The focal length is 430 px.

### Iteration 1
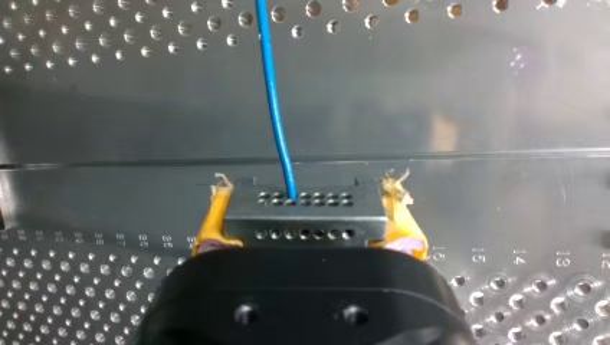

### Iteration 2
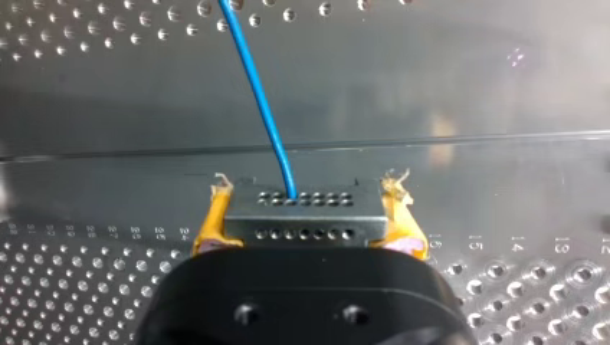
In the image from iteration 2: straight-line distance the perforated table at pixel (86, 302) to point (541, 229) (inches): 12.7
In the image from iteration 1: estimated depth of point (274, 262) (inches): 3.2
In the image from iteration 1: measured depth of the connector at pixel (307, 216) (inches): 4.3
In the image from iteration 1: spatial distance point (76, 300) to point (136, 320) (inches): 2.2
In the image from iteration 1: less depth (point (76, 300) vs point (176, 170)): point (176, 170)
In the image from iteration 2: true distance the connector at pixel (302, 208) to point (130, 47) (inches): 8.2
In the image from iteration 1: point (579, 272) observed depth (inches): 8.7
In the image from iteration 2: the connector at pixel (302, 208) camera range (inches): 4.4
